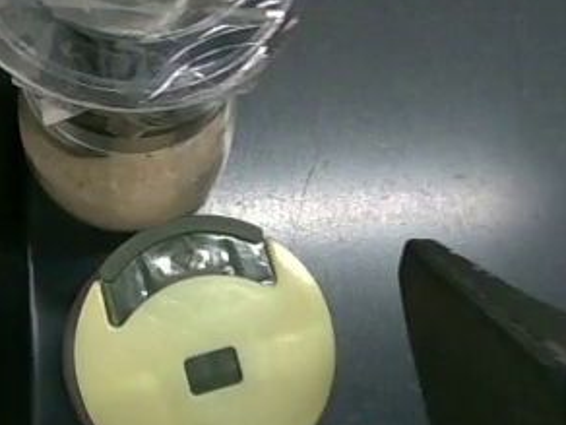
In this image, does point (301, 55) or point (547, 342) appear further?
point (301, 55)

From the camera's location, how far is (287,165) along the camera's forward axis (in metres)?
0.256

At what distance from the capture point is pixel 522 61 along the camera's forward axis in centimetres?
28.2

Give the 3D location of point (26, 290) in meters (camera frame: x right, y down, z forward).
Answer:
(-0.079, 0.024, 0.228)

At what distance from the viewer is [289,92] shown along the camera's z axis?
0.261 meters

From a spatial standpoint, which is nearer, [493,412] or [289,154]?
[493,412]

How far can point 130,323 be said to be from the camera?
132mm

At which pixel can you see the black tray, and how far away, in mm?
[464,86], 275 mm

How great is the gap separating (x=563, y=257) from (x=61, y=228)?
170 millimetres

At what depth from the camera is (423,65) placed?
274 millimetres

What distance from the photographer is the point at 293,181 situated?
0.255 m

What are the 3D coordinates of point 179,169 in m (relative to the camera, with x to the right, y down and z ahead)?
(-0.028, -0.011, 0.201)

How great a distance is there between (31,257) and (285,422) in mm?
127

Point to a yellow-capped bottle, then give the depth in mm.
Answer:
[200,375], 133 mm

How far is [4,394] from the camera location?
0.212m

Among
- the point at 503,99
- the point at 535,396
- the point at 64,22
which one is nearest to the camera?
the point at 535,396

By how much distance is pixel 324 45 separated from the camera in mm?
267

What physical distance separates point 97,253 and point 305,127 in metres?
0.082

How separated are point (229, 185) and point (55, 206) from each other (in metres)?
0.057
